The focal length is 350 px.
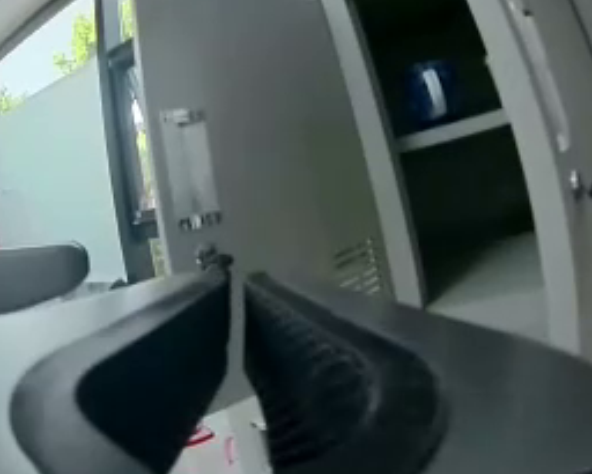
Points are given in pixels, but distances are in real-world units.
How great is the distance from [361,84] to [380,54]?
29.4cm

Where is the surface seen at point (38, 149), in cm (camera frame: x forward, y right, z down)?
(180.8, -161.9, -43.8)

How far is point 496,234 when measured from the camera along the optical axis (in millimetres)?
616

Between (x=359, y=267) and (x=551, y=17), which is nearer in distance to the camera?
(x=551, y=17)

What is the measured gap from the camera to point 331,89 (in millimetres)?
388

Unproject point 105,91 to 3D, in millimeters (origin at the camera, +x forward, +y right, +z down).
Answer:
(1398, -914, -642)

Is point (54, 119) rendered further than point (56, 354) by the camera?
Yes

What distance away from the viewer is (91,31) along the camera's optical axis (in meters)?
1.505

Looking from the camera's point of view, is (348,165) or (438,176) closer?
(348,165)

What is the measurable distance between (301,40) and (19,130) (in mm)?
2443

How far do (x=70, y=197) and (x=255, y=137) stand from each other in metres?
1.882

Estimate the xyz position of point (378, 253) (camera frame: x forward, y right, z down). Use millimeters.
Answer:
(431, 96, 21)

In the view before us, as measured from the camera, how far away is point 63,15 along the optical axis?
157.0 cm

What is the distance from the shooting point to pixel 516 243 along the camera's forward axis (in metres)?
0.547

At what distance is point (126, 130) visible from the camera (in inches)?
57.89

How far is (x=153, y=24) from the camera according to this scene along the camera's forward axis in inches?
10.05

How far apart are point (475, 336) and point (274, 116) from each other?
298 millimetres

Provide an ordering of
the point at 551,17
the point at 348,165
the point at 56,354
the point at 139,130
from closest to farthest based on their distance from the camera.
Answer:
the point at 56,354
the point at 551,17
the point at 348,165
the point at 139,130

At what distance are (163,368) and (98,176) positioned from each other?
184.8 cm

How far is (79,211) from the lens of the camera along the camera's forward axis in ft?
5.720

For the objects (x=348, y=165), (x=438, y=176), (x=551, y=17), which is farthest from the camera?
(x=438, y=176)

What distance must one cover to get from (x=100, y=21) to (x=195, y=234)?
5.639 ft

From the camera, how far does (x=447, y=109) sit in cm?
42.4
